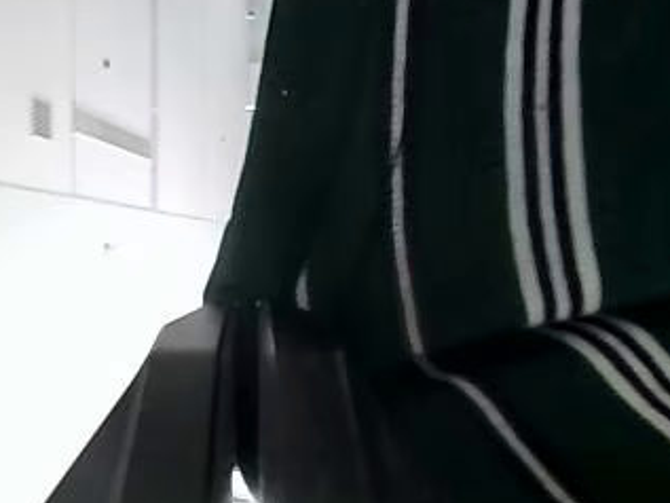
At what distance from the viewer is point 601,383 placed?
3.89 inches

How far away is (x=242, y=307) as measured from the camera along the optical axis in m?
0.09

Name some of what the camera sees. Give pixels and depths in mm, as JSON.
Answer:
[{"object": "T-shirt", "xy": [592, 125], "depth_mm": 101}]

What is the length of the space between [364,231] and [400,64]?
0.03 metres

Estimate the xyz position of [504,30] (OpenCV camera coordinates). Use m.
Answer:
(0.024, -0.033, 0.101)

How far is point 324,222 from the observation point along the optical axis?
0.313ft

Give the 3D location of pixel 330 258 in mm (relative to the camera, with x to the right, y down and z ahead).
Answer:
(-1, 1, 96)

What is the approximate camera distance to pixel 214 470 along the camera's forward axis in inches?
2.51

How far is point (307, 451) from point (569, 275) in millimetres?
53

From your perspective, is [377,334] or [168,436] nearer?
[168,436]

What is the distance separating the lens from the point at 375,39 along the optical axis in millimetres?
97

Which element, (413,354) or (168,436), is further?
(413,354)

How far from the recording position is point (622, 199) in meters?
0.10

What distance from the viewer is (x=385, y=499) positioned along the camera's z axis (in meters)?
0.06

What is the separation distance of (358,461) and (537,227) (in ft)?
0.17

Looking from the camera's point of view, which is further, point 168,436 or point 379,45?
point 379,45

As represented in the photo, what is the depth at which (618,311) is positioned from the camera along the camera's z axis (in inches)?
4.02

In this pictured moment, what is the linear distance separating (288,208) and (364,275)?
0.051 feet
